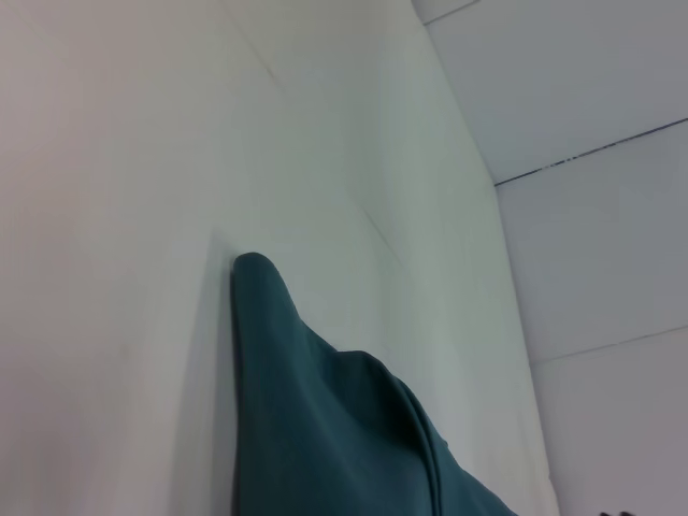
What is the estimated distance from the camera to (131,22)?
0.909ft

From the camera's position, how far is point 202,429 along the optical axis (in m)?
0.242

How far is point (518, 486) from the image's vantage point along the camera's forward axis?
714 millimetres

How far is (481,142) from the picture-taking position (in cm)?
117.6

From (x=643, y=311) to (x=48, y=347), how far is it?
0.984m

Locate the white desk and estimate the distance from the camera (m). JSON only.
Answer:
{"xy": [119, 269], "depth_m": 0.226}

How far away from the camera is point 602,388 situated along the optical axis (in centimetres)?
97.4

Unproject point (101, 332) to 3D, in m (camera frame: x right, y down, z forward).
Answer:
(-0.075, 0.022, 0.210)

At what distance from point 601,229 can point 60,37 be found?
1.029m

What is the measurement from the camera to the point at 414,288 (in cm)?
55.9

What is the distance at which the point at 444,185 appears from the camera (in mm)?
815

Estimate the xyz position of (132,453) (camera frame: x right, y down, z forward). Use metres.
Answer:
(-0.064, 0.060, 0.207)

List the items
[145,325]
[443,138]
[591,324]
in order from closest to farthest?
1. [145,325]
2. [443,138]
3. [591,324]

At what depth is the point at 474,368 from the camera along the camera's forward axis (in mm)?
682

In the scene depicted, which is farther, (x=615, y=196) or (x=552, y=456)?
(x=615, y=196)

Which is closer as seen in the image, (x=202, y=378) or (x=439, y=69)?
(x=202, y=378)

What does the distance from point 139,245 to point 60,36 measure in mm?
78

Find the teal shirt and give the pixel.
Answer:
(311,409)

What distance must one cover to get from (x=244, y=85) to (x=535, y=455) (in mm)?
695
